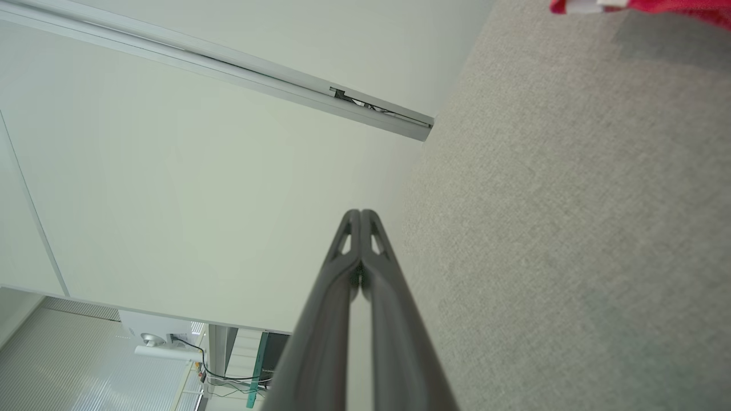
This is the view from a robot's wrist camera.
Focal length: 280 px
Answer this for the image: the point at (x=659, y=115) closer to the camera than the point at (x=554, y=123)?
A. No B. Yes
-> B.
Find the distance between the point at (x=182, y=298) and the camera.
A. 46.7 cm B. 21.5 cm C. 101.5 cm D. 220.3 cm
-> C.
Which is nearer to the camera, would you say: the point at (x=230, y=269) or the point at (x=329, y=82)?
A. the point at (x=230, y=269) B. the point at (x=329, y=82)
-> B.
I'd like the distance from the camera to the point at (x=294, y=114).
A. 201.8 cm B. 115.5 cm C. 66.2 cm
-> C.
Could you tell me how far apart the point at (x=294, y=114) and the point at (x=329, y=82) really are?
A. 5.9 cm B. 11.2 cm
-> B.
Based on this photo, what's the distance between the point at (x=230, y=269) and the point at (x=182, y=298)?
A. 26.5 cm B. 37.2 cm
-> A.
how far between the point at (x=554, y=123) and the point at (x=659, y=115)
A. 10.3 cm B. 3.3 cm C. 5.8 cm D. 18.2 cm
-> C.
